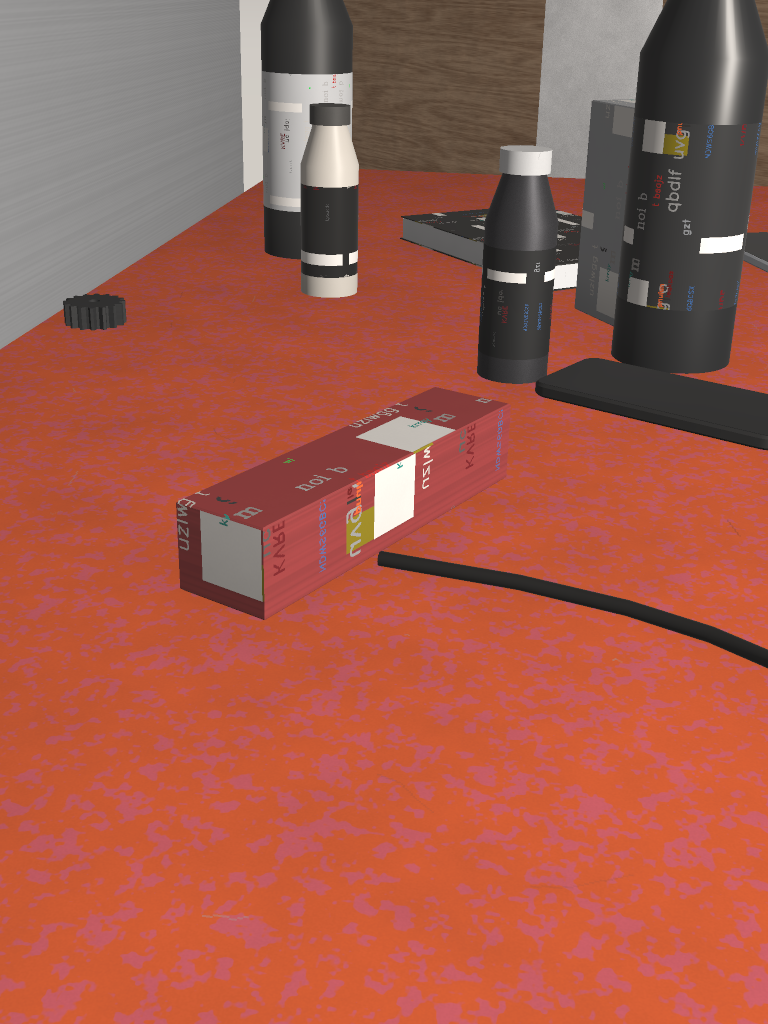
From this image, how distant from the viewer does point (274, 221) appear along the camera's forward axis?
106.3 cm

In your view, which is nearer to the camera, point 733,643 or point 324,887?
point 324,887

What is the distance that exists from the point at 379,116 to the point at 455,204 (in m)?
4.323

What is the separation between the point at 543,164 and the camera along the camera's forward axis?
712 mm

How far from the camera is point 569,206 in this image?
52.74 inches

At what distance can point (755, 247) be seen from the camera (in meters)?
1.113

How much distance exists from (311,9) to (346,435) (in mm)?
575

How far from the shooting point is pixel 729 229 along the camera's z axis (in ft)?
2.461

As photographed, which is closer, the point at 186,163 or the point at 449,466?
the point at 449,466

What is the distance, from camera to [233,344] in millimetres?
820

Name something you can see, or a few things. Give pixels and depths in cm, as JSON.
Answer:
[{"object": "gear", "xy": [94, 311], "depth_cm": 84.0}, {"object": "box", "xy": [338, 500], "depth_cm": 49.4}]

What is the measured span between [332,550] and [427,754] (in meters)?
0.126

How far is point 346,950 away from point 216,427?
397 mm

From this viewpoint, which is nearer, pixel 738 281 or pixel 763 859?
pixel 763 859

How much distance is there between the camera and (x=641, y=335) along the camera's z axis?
2.564 feet

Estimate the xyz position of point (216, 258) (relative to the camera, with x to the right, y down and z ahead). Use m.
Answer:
(-0.143, -0.216, 1.062)

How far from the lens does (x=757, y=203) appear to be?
1.384 metres

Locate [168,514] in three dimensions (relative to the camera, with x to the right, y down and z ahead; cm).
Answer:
(-9.7, 0.1, 56.3)
